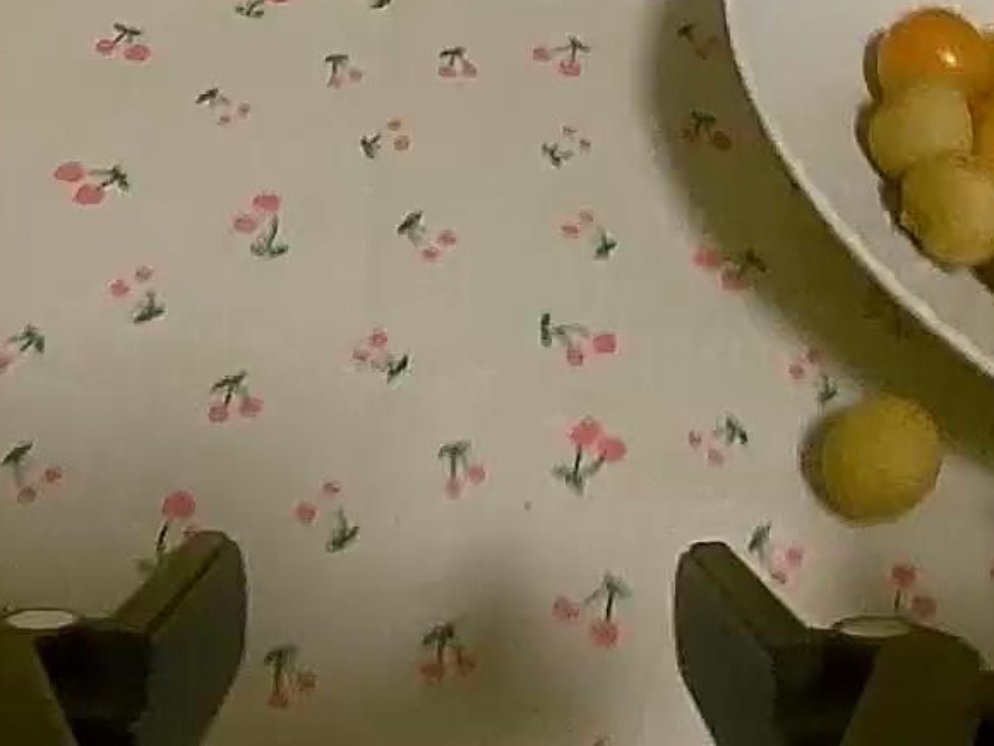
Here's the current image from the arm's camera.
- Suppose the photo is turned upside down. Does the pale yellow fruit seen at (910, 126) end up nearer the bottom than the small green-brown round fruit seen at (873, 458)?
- yes
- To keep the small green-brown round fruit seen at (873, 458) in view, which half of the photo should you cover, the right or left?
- left
